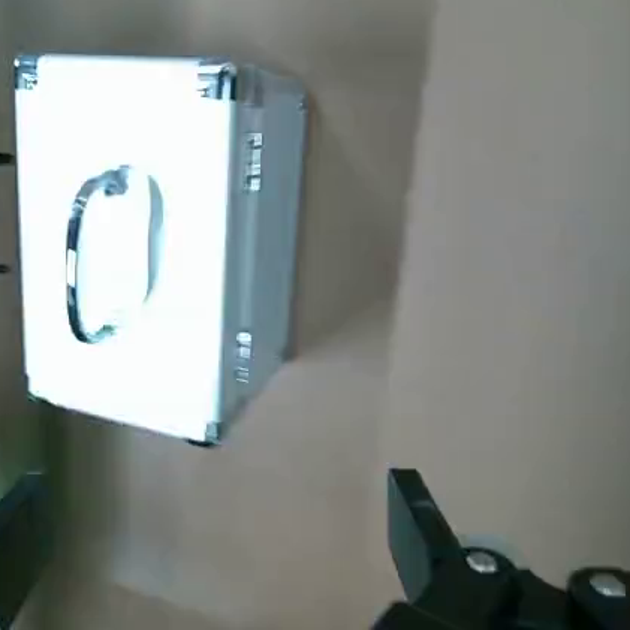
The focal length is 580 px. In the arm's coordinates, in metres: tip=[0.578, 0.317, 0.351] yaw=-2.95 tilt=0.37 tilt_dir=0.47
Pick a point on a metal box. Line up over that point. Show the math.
Metal box: pixel (159, 165)
Where the gripper would land: (395, 253)
Offset right in the picture ≈ -0.123 m
Offset up in the picture ≈ 0.077 m
Picture right, in the arm's axes = (cos(yaw), sin(yaw)) = (cos(-2.95), sin(-2.95)) = (-0.982, -0.190)
Picture up, in the arm's axes = (-sin(yaw), cos(yaw)) = (0.190, -0.982)
Move = offset right × picture right + offset up × picture up = -0.123 × (-0.982, -0.190) + 0.077 × (0.190, -0.982) = (0.135, -0.052) m
Target = tip + move = (0.578, 0.317) + (0.135, -0.052) = (0.713, 0.265) m
Length of the move = √(0.135² + (-0.052)²) = 0.145 m
Already lined up (within 0.02 m)? 0.145 ≥ 0.02, so no
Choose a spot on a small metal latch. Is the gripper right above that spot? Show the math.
Small metal latch: pixel (256, 139)
Where the gripper would land: (395, 253)
Offset right in the picture ≈ -0.075 m
Offset up in the picture ≈ 0.091 m
Picture right, in the arm's axes = (cos(yaw), sin(yaw)) = (cos(-2.95), sin(-2.95)) = (-0.982, -0.190)
Picture up, in the arm's axes = (-sin(yaw), cos(yaw)) = (0.190, -0.982)
Move = offset right × picture right + offset up × picture up = -0.075 × (-0.982, -0.190) + 0.091 × (0.190, -0.982) = (0.091, -0.075) m
Target = tip + move = (0.578, 0.317) + (0.091, -0.075) = (0.669, 0.242) m
Length of the move = √(0.091² + (-0.075)²) = 0.118 m
Lined up (within 0.02 m)? 0.118 ≥ 0.02, so no
